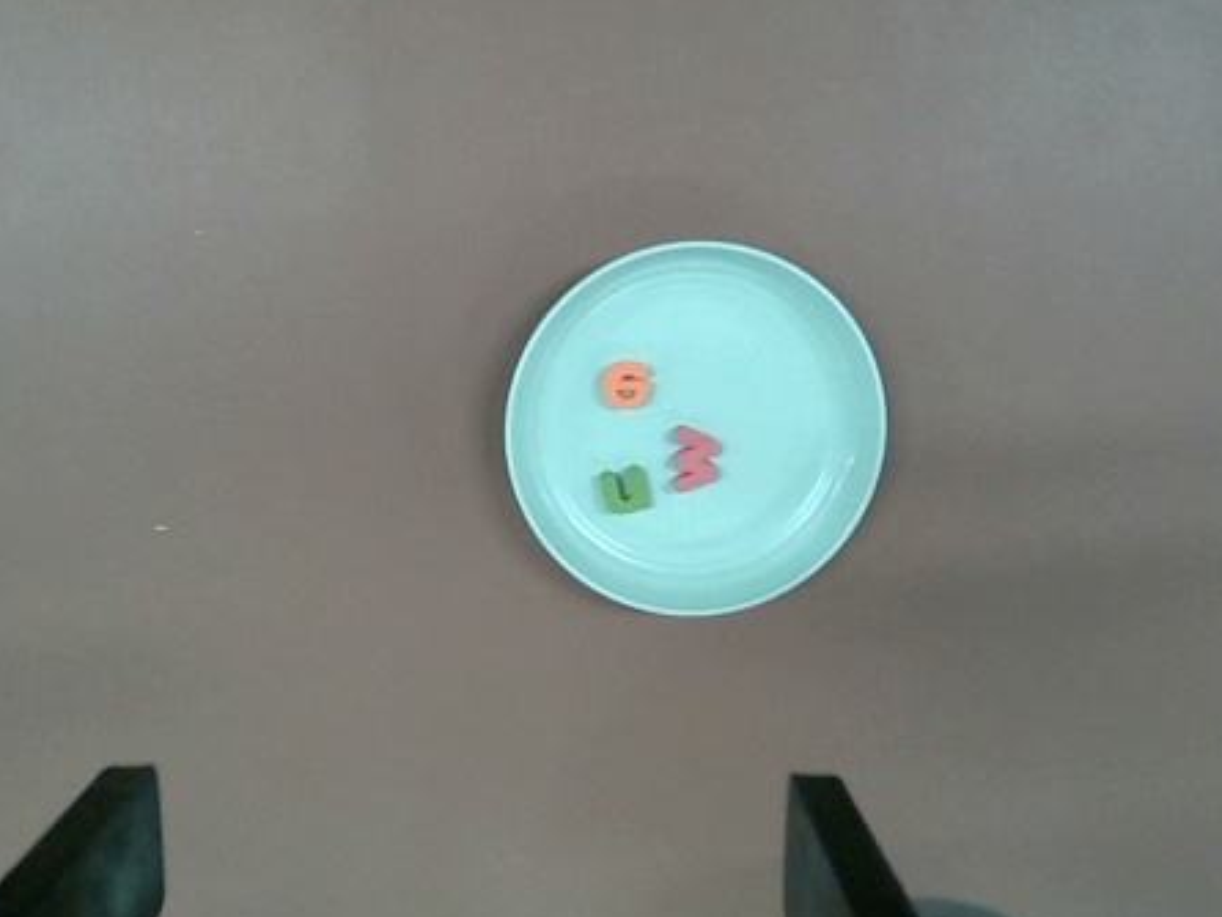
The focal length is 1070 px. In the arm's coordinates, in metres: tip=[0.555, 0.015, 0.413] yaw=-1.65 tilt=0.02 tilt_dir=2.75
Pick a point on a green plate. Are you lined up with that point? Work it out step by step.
Green plate: pixel (767, 339)
Spot straight below the gripper: (529, 425)
Error right in the image ≈ 0.126 m
Error up in the image ≈ 0.043 m
Image right, in the arm's axes = (cos(yaw), sin(yaw)) = (cos(-1.65), sin(-1.65)) = (-0.079, -0.997)
Image up, in the arm's axes = (-sin(yaw), cos(yaw)) = (0.997, -0.079)
Move = error right · image right + error up · image up = 0.126 · (-0.079, -0.997) + 0.043 · (0.997, -0.079) = (0.033, -0.129) m
Goal = tip + move = (0.555, 0.015) + (0.033, -0.129) = (0.588, -0.114) m
Distance to move = √(0.033² + (-0.129)²) = 0.133 m
Lined up (within 0.02 m)? 0.133 ≥ 0.02, so no
